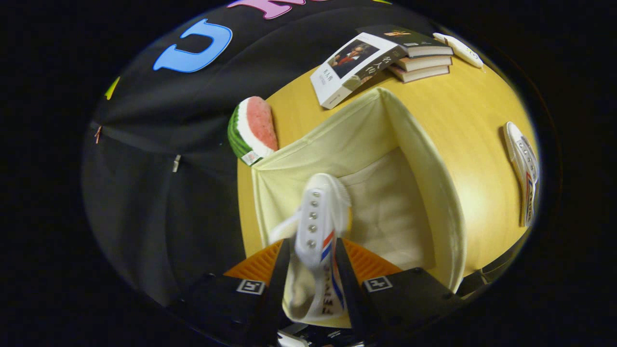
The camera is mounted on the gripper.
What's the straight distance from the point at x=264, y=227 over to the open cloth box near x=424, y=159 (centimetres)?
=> Approx. 19.8 cm
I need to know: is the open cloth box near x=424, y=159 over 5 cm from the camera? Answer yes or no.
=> Yes
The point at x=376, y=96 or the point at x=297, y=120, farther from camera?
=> The point at x=297, y=120
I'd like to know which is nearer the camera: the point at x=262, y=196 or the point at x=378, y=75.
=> The point at x=262, y=196
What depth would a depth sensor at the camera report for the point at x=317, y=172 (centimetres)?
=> Approx. 25.1 cm
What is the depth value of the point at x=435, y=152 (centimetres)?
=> Approx. 9.7 cm
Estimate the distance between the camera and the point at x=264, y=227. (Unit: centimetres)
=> Approx. 18.1 cm
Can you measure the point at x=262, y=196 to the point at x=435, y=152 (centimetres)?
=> Approx. 20.0 cm
